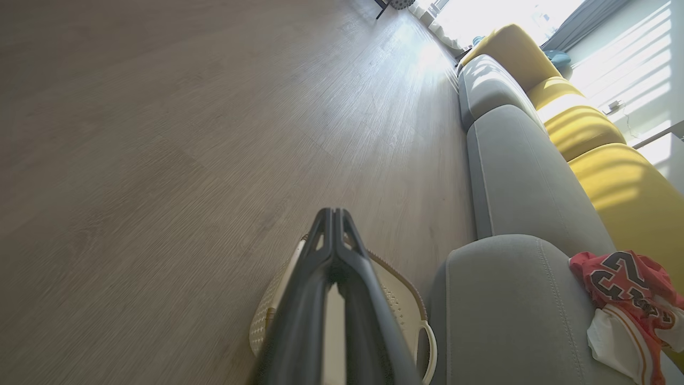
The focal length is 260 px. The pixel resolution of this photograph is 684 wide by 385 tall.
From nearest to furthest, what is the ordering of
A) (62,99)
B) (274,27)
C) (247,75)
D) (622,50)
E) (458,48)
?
1. (62,99)
2. (247,75)
3. (274,27)
4. (622,50)
5. (458,48)

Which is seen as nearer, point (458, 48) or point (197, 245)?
point (197, 245)

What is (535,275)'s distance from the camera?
514mm

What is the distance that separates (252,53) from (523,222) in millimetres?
1116

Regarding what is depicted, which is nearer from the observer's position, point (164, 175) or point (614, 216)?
point (164, 175)

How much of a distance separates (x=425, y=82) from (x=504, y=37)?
1245 millimetres

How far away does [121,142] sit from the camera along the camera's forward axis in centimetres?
49.5

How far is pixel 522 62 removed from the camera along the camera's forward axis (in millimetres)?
2482

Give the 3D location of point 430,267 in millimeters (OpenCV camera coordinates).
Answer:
(292, 266, 839)

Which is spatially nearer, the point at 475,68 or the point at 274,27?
the point at 274,27

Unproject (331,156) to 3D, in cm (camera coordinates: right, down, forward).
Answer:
(-2.8, -8.9, 84.2)

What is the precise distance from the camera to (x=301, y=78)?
98.9 cm

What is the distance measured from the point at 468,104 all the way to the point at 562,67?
1.980 m

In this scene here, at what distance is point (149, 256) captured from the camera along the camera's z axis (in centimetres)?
42.5

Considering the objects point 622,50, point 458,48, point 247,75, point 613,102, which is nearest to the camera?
point 247,75

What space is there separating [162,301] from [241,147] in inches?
14.77

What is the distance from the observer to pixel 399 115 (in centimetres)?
135.0

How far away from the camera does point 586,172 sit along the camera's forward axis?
147.2cm

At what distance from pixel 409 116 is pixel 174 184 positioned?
1199 mm

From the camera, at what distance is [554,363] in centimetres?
39.6

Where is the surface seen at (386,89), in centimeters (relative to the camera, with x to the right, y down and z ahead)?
(25.2, -51.8, 142.1)

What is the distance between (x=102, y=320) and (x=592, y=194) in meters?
1.977

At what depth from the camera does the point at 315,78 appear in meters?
1.052
